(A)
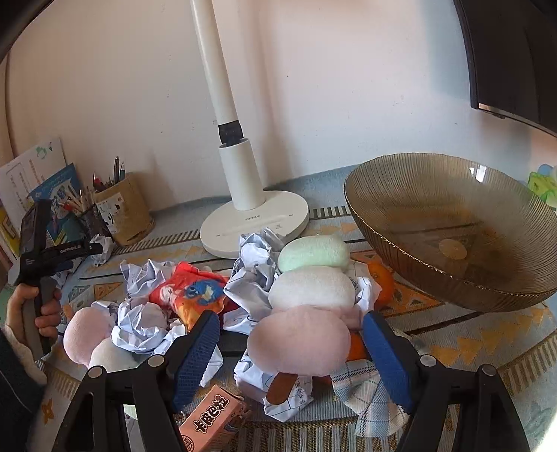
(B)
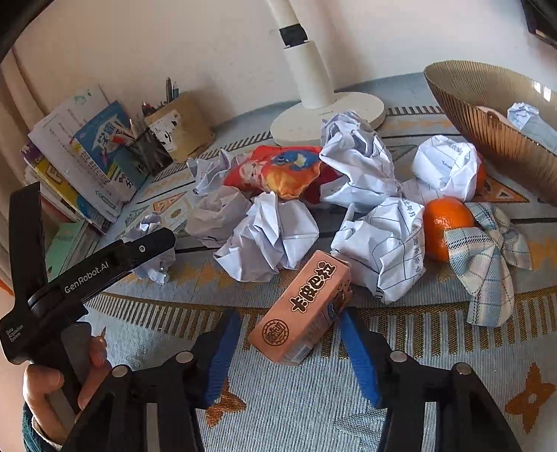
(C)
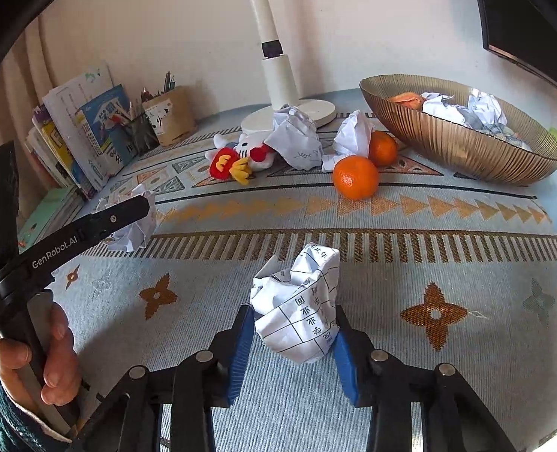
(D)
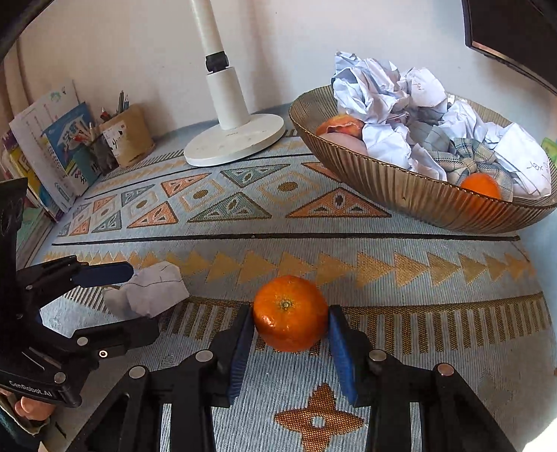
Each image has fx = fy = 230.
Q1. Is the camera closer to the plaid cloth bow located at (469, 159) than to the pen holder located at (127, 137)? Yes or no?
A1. Yes.

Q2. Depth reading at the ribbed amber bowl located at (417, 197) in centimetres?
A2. About 10.2 centimeters.

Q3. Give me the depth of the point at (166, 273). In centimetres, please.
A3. About 14.1 centimeters.

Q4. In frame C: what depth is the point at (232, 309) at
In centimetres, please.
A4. About 14.2 centimeters.

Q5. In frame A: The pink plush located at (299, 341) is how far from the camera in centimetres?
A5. About 10.0 centimeters.

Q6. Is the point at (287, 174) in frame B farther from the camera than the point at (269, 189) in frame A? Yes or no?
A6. No.

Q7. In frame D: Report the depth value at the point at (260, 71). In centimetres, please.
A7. About 34.1 centimeters.

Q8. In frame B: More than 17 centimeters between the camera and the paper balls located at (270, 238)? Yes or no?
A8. No.

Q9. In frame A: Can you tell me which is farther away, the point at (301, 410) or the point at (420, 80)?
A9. The point at (420, 80).

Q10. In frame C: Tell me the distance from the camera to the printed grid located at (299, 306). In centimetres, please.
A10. About 9.3 centimeters.

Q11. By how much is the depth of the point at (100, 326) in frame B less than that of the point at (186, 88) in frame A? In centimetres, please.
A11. 10.3 centimeters.

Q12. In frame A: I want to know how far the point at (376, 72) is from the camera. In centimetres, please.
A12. About 29.2 centimeters.

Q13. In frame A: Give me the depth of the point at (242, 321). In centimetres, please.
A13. About 14.3 centimeters.

